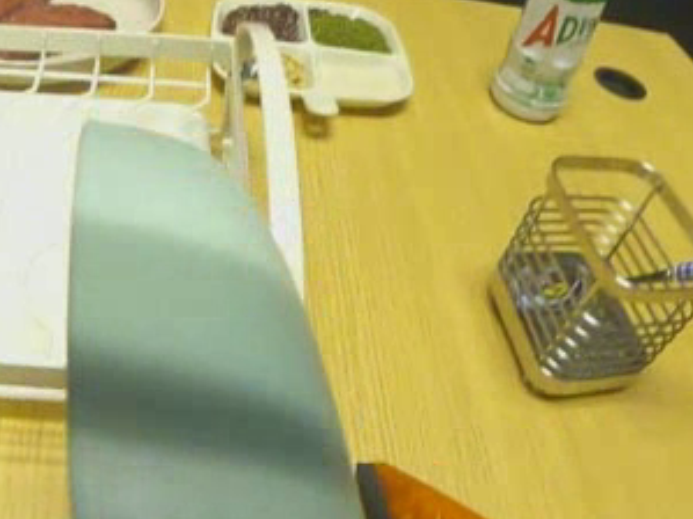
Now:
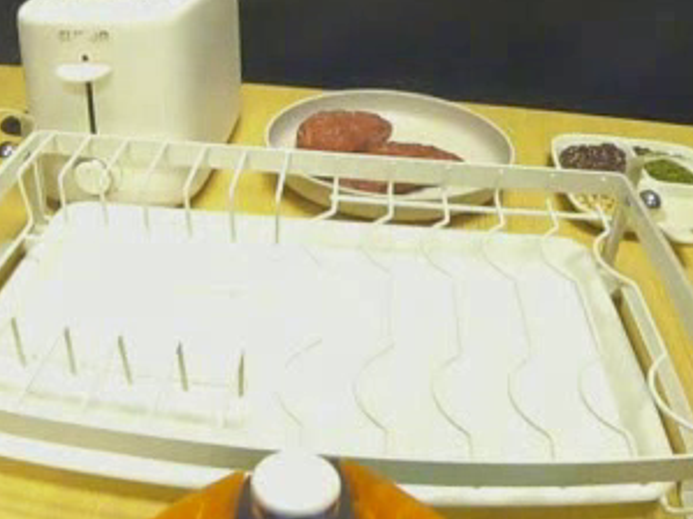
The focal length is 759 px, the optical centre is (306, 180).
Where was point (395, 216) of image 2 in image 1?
[29, 85]
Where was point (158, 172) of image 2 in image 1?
out of view
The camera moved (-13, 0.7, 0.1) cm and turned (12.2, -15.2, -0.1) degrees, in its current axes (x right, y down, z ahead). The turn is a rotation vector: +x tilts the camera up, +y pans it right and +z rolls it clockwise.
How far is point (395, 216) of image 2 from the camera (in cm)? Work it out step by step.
In image 1: (29, 85)
Lens distortion: too large to triangulate
Depth by eye: about 53.3 cm
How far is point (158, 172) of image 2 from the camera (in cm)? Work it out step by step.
In image 1: out of view, so can't triangulate
Depth by eye: about 52.1 cm
